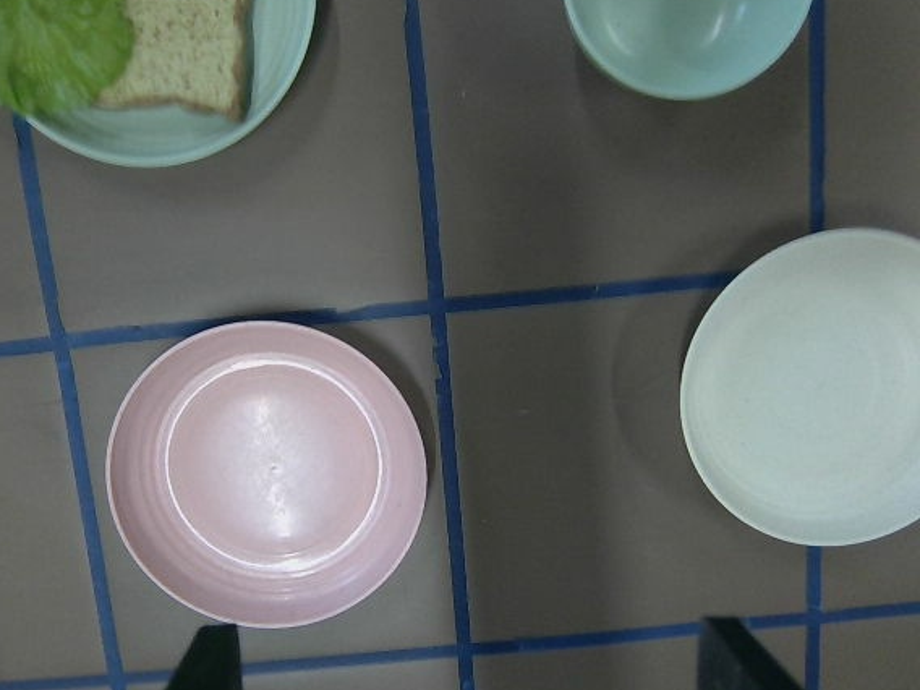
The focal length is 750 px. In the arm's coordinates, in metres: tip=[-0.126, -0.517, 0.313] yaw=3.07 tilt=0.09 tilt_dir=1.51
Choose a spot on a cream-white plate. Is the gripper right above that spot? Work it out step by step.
Cream-white plate: at (802, 360)
Where the gripper would land: (424, 355)
Offset right in the image ≈ 0.244 m
Offset up in the image ≈ -0.005 m
Image right, in the arm's axes = (cos(yaw), sin(yaw)) = (cos(3.07), sin(3.07)) = (-0.997, 0.072)
Image up, in the arm's axes = (-sin(yaw), cos(yaw)) = (-0.072, -0.997)
Move = offset right × image right + offset up × image up = 0.244 × (-0.997, 0.072) + (-0.005) × (-0.072, -0.997) = (-0.243, 0.023) m
New position = tip + move = (-0.126, -0.517) + (-0.243, 0.023) = (-0.369, -0.494) m
Length of the move = √((-0.243)² + 0.023²) = 0.244 m
Lined up (within 0.02 m)? 0.244 ≥ 0.02, so no
